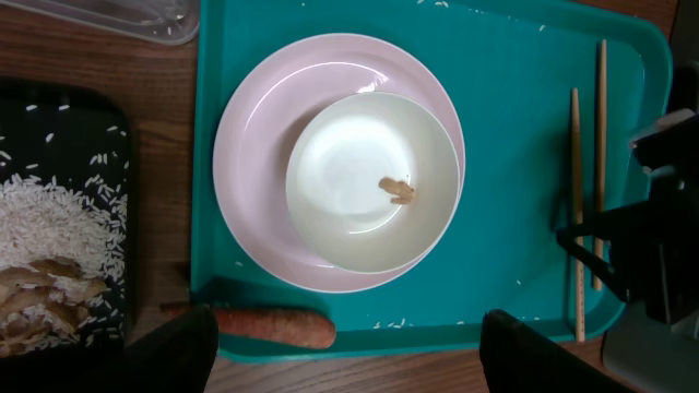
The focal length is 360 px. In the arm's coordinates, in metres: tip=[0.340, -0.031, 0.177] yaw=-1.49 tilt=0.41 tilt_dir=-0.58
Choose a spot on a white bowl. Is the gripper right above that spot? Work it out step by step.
White bowl: at (375, 138)
Spot straight below the gripper: (290, 216)
Offset right in the picture ≈ 0.067 m
Offset up in the picture ≈ 0.055 m
Picture right, in the arm's axes = (cos(yaw), sin(yaw)) = (cos(-1.49), sin(-1.49)) = (0.081, -0.997)
Picture up, in the arm's axes = (-sin(yaw), cos(yaw)) = (0.997, 0.081)
Move = offset right × picture right + offset up × picture up = 0.067 × (0.081, -0.997) + 0.055 × (0.997, 0.081) = (0.060, -0.062) m
New position = tip + move = (0.340, -0.031) + (0.060, -0.062) = (0.400, -0.093) m
Length of the move = √(0.060² + (-0.062)²) = 0.086 m
Lined up (within 0.02 m)? 0.086 ≥ 0.02, so no
